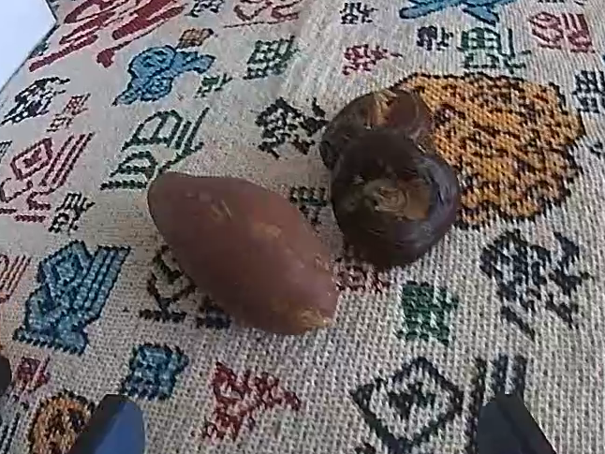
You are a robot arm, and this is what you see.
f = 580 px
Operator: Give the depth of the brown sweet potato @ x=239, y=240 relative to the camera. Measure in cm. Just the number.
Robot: 16.4
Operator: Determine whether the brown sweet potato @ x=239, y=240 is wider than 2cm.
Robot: yes
